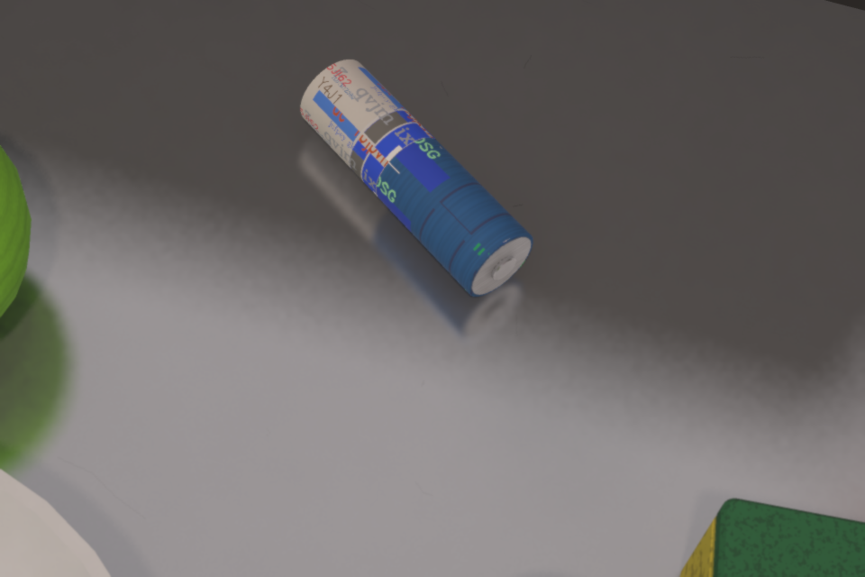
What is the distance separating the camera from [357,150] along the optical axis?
33.5 cm

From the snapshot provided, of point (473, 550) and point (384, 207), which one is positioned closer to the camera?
point (473, 550)

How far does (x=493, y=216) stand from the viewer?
320 mm

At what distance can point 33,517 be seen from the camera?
0.834ft

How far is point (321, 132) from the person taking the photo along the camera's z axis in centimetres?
34.5

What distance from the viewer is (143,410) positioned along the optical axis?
1.008 ft

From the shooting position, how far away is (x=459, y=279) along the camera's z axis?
12.68 inches

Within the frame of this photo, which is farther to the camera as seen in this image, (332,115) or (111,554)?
(332,115)

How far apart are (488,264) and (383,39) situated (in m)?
0.093

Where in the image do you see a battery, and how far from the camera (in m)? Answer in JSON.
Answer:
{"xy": [416, 178], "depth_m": 0.326}

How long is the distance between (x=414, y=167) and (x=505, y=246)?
0.031m

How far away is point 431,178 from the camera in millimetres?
325

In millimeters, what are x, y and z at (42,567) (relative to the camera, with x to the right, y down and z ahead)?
(-76, 54, 256)

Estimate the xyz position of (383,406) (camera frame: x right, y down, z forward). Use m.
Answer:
(-0.012, 0.028, 0.313)

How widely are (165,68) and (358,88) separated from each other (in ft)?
0.202

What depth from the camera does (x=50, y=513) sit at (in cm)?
25.4

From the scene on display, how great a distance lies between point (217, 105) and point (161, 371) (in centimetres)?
8.4
